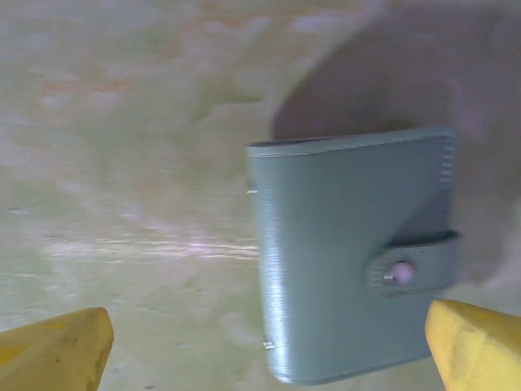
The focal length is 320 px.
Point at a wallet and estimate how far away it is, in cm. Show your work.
Position in the image: (359, 244)
Edges: (260, 265), (458, 248)
Span in pixels = sqrt((458 - 260)**2 + (265 - 248)**2) = 199 px
Real span ~ 7.8 cm
Distance from the camera = focal length * real span / span in pixels = 320 * 7.8 / 199 = 12.5 cm
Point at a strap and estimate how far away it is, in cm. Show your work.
Position in the image: (435, 269)
Edges: (367, 281), (458, 257)
Span in pixels = sqrt((458 - 367)**2 + (281 - 257)**2) = 94 px
Real span ~ 3.8 cm
Distance from the camera = focal length * real span / span in pixels = 320 * 3.8 / 94 = 12.9 cm
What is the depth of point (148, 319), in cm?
14.7
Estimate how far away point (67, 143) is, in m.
0.121
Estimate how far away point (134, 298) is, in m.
0.143
